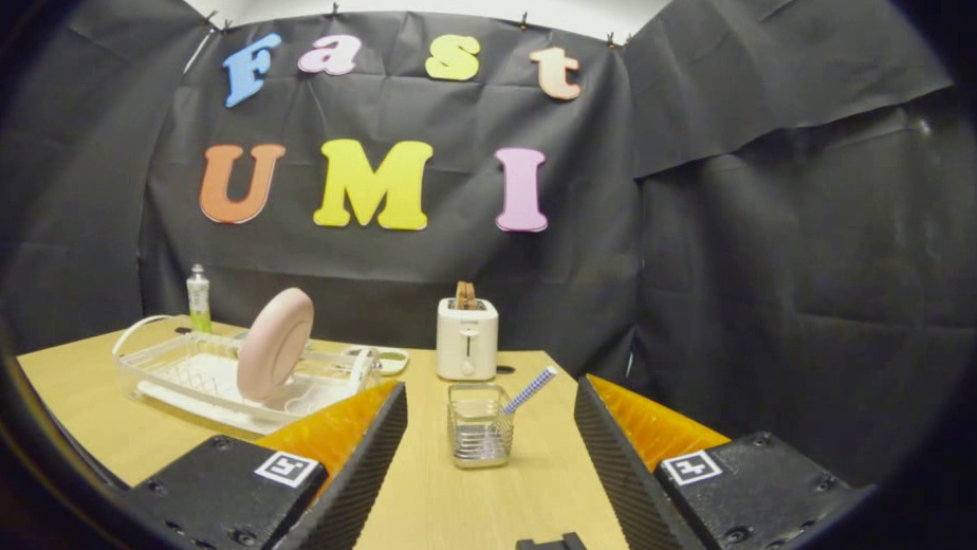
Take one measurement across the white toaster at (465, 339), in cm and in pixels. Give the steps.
Physical span: about 11.7 cm
Edges: (437, 339), (496, 339)
Span in the image = 496 - 437 = 59 px
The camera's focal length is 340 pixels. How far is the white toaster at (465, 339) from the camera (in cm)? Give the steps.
Depth = focal length * physical span / span in the image = 340 * 11.7 / 59 = 67.4 cm
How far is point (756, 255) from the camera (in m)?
0.610
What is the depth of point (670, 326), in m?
0.909
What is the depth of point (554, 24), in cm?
116.4
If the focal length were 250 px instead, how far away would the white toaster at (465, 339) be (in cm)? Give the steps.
Depth = focal length * physical span / span in the image = 250 * 11.7 / 59 = 49.6 cm
